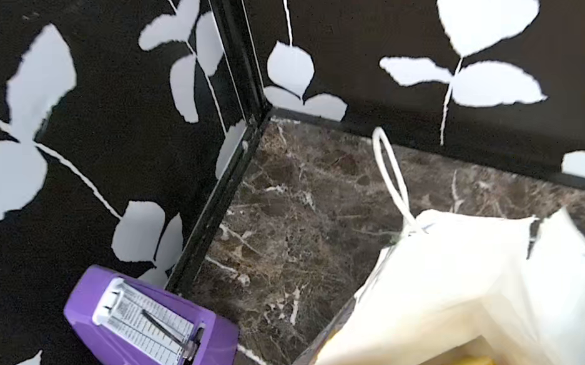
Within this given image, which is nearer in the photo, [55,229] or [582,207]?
[55,229]

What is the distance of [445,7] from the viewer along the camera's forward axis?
1.446ft

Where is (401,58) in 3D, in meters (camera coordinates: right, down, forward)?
(0.139, -0.148, 0.517)

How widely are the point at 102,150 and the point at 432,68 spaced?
38.6 centimetres

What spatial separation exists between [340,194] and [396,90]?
15.3 centimetres

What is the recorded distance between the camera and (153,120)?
481 millimetres

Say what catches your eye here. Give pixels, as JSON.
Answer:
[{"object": "thin white cord handle", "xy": [394, 177]}]

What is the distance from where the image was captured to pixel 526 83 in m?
0.48

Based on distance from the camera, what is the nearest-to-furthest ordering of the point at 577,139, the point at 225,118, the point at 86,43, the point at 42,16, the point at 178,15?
the point at 42,16, the point at 86,43, the point at 178,15, the point at 577,139, the point at 225,118

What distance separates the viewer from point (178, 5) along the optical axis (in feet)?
1.54

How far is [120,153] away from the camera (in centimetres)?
44.7

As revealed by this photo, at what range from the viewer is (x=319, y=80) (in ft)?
1.97

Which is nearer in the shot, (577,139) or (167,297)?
(167,297)

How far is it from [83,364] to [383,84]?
47.2 centimetres

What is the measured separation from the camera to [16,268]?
0.36 m

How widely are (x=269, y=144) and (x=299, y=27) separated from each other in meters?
0.17

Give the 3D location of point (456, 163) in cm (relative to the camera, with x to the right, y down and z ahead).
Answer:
(22.9, -2.7, 57.4)

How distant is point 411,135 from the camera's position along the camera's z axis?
0.60m
